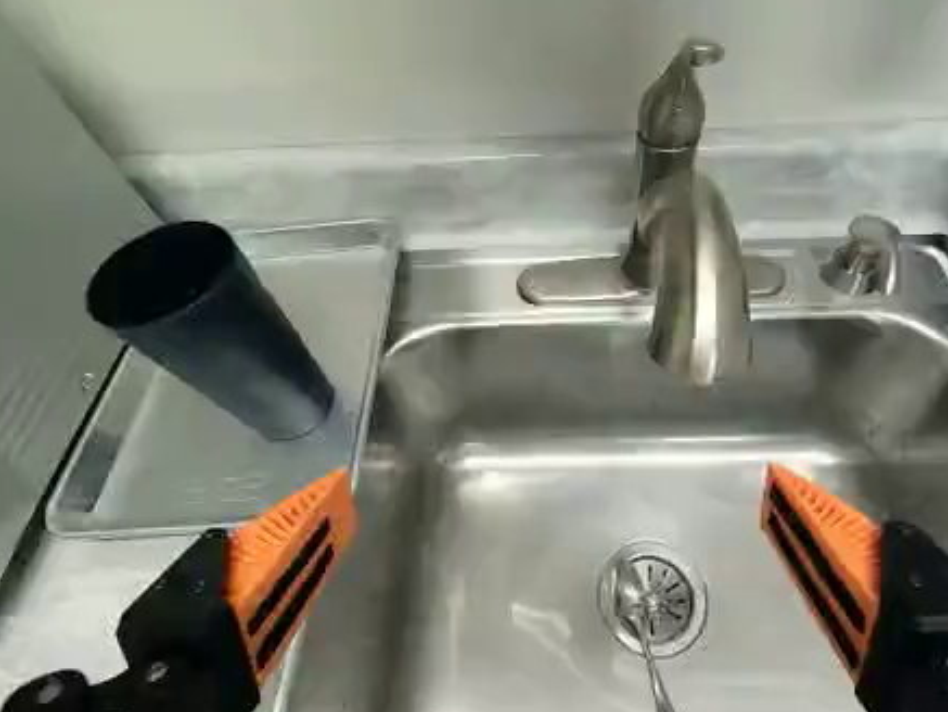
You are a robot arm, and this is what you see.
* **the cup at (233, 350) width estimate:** 7.7 cm
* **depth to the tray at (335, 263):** 55.1 cm
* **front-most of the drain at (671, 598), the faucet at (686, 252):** The faucet
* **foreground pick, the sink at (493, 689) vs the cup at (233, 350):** The cup
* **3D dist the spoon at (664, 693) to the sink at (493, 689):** 16.5 cm
